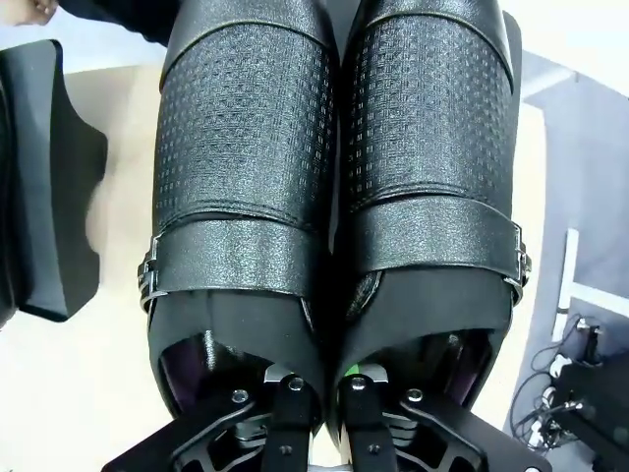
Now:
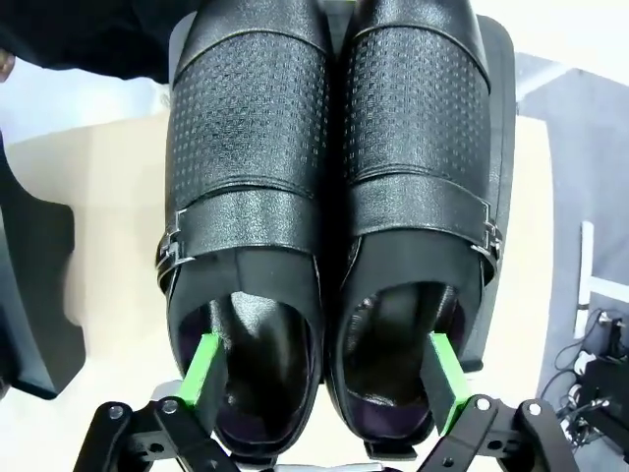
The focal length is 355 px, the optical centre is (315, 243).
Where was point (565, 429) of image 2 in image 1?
[537, 430]
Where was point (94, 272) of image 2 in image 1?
[121, 201]
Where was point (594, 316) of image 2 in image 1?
[572, 321]
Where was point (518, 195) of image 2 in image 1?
[517, 169]
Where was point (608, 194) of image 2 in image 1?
[596, 206]
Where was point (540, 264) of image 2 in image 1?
[532, 233]
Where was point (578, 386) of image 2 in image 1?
[552, 389]
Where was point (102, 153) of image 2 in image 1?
[145, 91]
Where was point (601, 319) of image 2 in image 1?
[579, 325]
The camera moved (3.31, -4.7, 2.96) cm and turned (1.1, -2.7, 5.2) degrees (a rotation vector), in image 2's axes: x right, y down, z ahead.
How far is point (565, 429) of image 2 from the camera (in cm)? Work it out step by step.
In image 1: (537, 430)
Lens distortion: too large to triangulate
Estimated depth ≈ 116.0 cm
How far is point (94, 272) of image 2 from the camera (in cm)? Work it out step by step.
In image 1: (121, 201)
Lens distortion: too large to triangulate
Estimated depth ≈ 30.0 cm
